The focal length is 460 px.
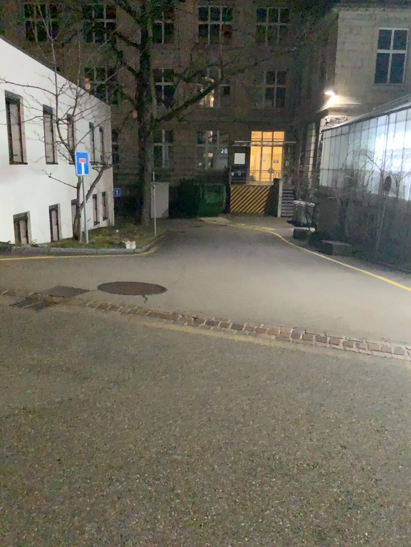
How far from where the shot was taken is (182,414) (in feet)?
10.4

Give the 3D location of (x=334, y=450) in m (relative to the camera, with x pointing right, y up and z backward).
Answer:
(0.80, -1.14, -2.83)

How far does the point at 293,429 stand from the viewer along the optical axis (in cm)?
305

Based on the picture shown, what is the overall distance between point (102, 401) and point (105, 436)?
17.4 inches

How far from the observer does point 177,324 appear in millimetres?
4898

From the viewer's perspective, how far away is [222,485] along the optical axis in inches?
97.4

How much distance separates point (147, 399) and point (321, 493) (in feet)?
4.57

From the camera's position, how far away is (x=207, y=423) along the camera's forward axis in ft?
10.1

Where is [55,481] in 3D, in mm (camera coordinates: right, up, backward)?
(-790, -1133, -2416)

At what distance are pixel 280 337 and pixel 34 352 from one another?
2386 millimetres

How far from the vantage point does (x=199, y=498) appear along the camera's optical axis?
237cm

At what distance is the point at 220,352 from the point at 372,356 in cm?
145

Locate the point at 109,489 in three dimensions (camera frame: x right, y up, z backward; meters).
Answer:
(-0.50, -1.16, -2.38)

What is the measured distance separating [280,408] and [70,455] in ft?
4.93

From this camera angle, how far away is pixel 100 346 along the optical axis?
4.26m

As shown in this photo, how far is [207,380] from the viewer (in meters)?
3.72

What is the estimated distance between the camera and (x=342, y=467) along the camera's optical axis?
8.77 feet
